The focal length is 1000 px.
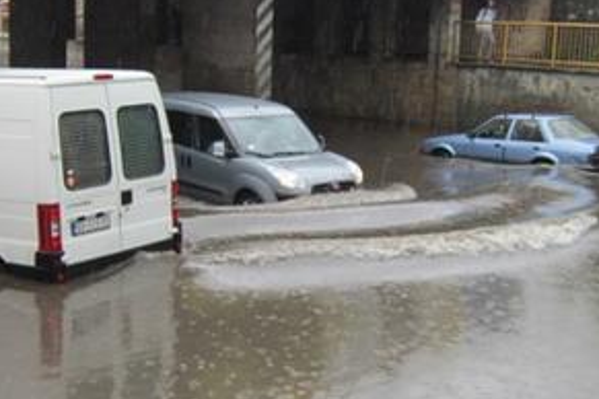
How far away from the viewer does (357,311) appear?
8672 mm

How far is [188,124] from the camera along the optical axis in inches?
579

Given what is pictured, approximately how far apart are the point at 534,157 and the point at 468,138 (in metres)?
1.67

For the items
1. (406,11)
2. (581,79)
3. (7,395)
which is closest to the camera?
(7,395)

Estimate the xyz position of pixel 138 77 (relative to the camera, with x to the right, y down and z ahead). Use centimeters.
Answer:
(-157, -120, 971)

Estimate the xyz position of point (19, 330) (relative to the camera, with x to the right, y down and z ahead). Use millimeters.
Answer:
(-2200, 1022, 7929)

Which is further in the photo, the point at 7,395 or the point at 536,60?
the point at 536,60

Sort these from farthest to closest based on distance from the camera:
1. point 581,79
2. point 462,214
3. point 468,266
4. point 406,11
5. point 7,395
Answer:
point 406,11, point 581,79, point 462,214, point 468,266, point 7,395

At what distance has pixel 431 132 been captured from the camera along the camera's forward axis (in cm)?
2590

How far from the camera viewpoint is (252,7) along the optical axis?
21822 millimetres

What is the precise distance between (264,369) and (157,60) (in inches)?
803

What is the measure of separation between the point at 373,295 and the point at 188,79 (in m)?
15.1

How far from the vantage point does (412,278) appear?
390 inches

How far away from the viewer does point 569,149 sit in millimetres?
18088

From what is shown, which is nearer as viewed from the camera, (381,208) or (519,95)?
(381,208)

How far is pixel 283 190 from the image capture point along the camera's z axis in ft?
43.8

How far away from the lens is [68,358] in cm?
730

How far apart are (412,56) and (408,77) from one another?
121cm

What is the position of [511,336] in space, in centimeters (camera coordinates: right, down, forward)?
(172, 111, 818)

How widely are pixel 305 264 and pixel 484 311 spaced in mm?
2112

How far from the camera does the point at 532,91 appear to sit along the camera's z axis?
24393mm

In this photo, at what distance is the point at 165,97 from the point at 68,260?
673cm

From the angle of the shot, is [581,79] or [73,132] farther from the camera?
[581,79]
